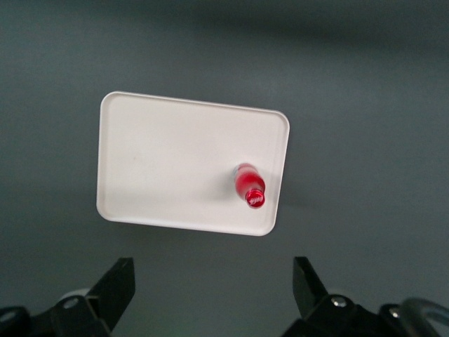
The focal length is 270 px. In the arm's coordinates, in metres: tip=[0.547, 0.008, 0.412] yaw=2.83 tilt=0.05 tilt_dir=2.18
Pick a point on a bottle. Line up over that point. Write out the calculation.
Bottle: at (250, 184)
Spot straight below the gripper: (215, 163)
Offset right in the image ≈ 0.057 m
Offset up in the image ≈ -0.021 m
Image right, in the arm's axes = (cos(yaw), sin(yaw)) = (cos(2.83), sin(2.83)) = (-0.952, 0.307)
Image up, in the arm's axes = (-sin(yaw), cos(yaw)) = (-0.307, -0.952)
Move = offset right · image right + offset up · image up = 0.057 · (-0.952, 0.307) + (-0.021) · (-0.307, -0.952) = (-0.048, 0.037) m
Goal = tip + move = (0.547, 0.008) + (-0.048, 0.037) = (0.499, 0.045) m
Distance to move = √((-0.048)² + 0.037²) = 0.061 m
Lined up to begin with (within 0.02 m)? 0.061 ≥ 0.02, so no
